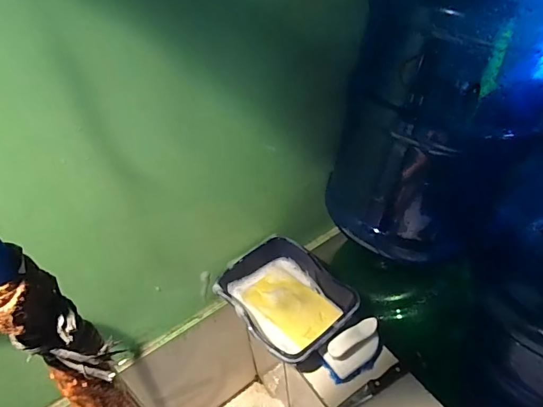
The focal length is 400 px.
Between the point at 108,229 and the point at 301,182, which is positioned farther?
the point at 301,182

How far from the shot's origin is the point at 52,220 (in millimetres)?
451

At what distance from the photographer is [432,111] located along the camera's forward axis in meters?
0.497

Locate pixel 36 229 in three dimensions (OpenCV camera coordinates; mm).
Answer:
(-259, 28, 441)

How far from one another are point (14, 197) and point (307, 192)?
0.454 m

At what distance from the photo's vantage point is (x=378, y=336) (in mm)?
636

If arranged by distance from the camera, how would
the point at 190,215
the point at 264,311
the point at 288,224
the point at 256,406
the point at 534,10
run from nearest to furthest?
the point at 534,10 → the point at 190,215 → the point at 264,311 → the point at 288,224 → the point at 256,406

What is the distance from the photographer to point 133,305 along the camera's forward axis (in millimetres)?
617

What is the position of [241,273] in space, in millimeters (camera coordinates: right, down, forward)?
(-54, 123, 709)

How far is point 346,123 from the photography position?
1.982ft

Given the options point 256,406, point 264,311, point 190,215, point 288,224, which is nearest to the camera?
point 190,215

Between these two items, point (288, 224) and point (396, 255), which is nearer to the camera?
point (396, 255)

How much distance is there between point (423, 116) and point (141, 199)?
37.5 cm

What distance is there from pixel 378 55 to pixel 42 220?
1.477 ft

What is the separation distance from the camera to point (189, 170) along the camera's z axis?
0.552m

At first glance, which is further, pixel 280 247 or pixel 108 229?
pixel 280 247

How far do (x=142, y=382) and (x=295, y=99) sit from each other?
1.819 ft

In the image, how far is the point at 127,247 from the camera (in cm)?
54.8

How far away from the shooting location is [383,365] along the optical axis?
2.062ft

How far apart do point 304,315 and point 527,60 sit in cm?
47.2

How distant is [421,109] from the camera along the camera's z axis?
1.641 ft

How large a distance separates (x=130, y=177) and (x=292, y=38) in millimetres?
277

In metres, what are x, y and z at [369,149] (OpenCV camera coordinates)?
(0.146, -0.080, 0.596)
